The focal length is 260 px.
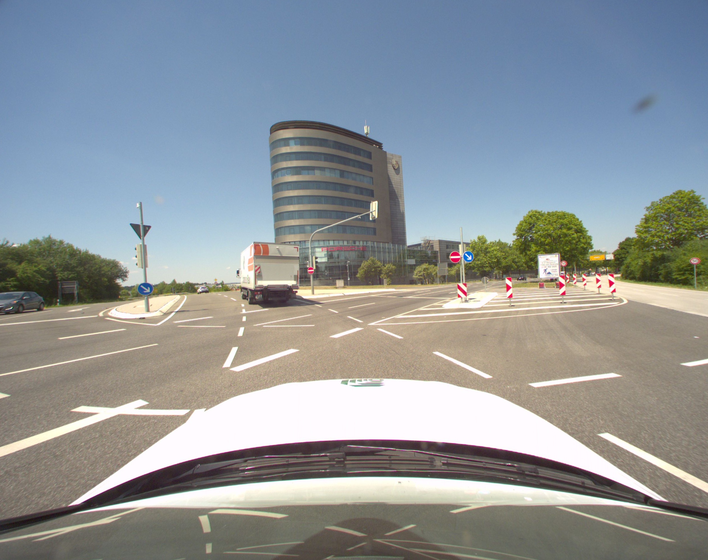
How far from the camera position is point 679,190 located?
3574 centimetres

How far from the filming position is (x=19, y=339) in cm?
795

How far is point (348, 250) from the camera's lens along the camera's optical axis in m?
55.4

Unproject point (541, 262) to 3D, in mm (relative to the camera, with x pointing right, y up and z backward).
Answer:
(20561, 1767, -29866)

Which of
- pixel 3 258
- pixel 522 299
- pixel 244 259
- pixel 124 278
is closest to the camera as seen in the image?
pixel 522 299

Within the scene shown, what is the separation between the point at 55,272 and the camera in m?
45.7

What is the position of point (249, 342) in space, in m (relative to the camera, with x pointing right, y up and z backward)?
(-2.79, -1.62, -6.75)

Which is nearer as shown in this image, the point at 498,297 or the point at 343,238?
the point at 498,297

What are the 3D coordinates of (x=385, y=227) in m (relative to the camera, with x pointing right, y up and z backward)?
(7.78, 14.61, -76.63)

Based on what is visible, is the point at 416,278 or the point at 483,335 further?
the point at 416,278

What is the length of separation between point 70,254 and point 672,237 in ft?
323

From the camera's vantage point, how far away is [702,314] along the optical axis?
353 inches

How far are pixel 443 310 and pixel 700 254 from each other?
38.0 metres

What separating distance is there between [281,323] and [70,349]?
531 cm

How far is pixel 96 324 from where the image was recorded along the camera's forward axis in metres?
10.3

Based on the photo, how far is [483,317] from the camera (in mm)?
9885

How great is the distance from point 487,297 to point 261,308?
46.0ft

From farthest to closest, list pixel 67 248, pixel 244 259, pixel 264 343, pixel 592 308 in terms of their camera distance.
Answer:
1. pixel 67 248
2. pixel 244 259
3. pixel 592 308
4. pixel 264 343

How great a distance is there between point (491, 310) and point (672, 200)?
4491cm

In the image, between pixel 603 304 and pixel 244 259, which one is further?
pixel 244 259

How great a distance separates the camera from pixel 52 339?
781 centimetres

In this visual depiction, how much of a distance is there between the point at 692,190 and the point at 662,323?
46221 millimetres

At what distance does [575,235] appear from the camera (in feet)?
141
